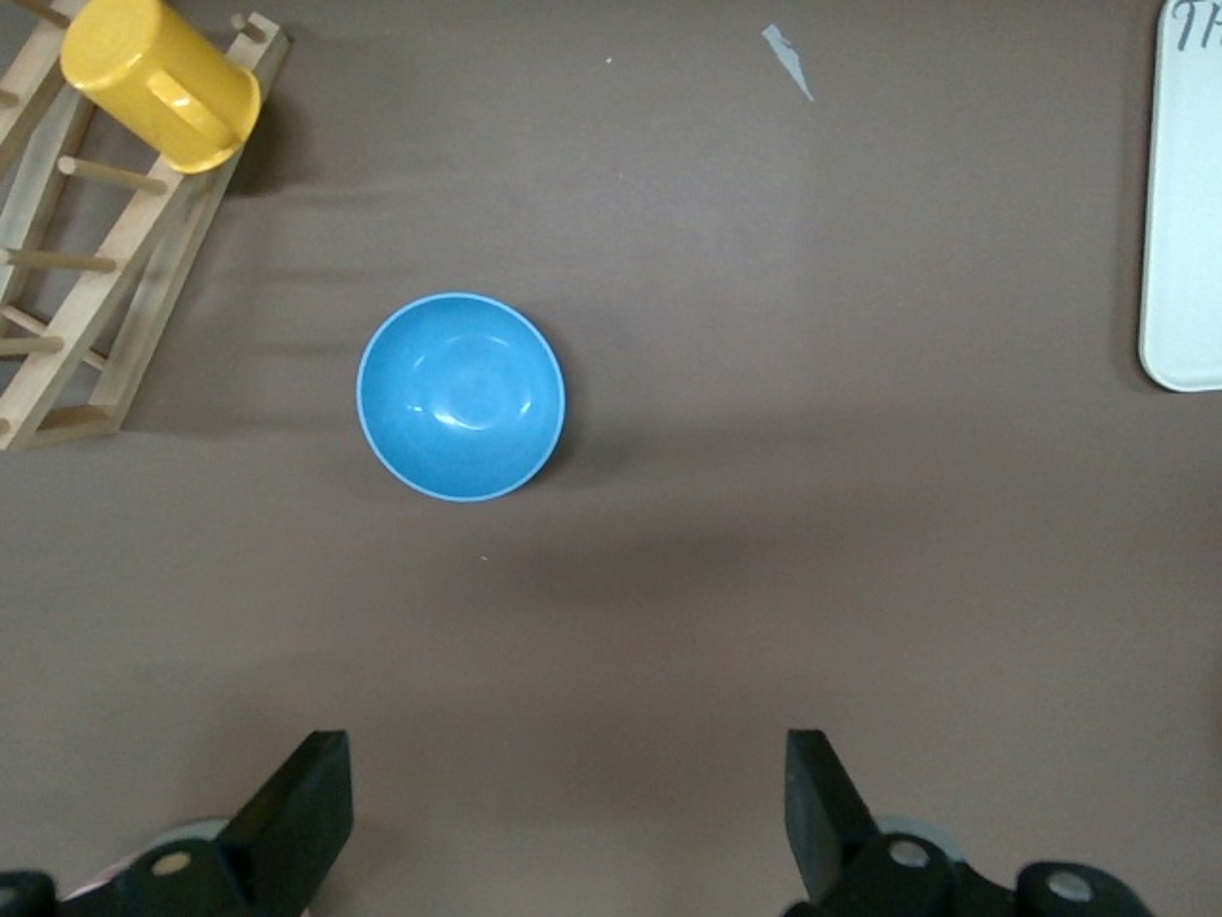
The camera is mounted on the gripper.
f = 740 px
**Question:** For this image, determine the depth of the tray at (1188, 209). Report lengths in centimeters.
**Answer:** 48.3 cm

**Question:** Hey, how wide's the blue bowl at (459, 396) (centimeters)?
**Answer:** 13.5 cm

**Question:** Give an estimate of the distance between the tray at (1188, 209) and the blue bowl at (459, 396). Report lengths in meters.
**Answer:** 0.501 m

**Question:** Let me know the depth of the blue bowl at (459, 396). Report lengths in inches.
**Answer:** 20.1 in

